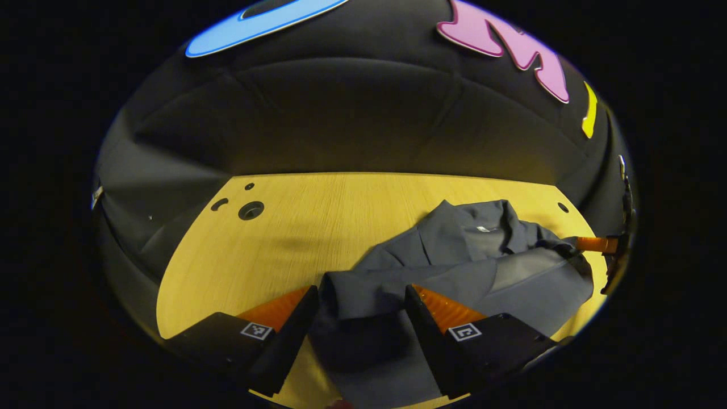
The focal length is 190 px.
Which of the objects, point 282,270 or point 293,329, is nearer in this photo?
point 293,329

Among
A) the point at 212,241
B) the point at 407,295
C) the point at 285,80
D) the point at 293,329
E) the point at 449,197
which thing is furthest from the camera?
the point at 449,197

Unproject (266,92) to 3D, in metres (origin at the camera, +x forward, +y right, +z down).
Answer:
(0.190, -0.144, -0.196)

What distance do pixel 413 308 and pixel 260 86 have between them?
35.0 cm

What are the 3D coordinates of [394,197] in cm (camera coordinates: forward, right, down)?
(32.3, 5.7, -2.1)

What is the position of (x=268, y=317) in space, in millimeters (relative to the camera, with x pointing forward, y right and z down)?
(80, -57, 76)

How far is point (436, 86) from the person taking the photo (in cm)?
18.4

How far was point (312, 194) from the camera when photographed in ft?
1.075

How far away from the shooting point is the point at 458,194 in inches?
13.13

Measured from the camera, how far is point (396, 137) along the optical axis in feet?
0.931

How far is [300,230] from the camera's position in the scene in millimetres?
262

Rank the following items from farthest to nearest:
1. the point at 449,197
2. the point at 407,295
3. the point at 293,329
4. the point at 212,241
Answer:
the point at 449,197 > the point at 212,241 > the point at 407,295 > the point at 293,329

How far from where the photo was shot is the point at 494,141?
0.856ft

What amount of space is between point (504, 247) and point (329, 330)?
0.947ft

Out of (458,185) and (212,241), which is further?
(458,185)

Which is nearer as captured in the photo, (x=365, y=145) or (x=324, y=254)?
(x=324, y=254)

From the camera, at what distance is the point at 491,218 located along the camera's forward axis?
0.899 ft

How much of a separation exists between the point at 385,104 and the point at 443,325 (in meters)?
0.289

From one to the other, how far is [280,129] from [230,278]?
276 mm

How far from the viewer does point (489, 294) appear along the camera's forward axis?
0.163m

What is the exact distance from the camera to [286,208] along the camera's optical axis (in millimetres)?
299

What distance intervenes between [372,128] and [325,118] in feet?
0.253

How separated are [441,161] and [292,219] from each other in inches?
12.06
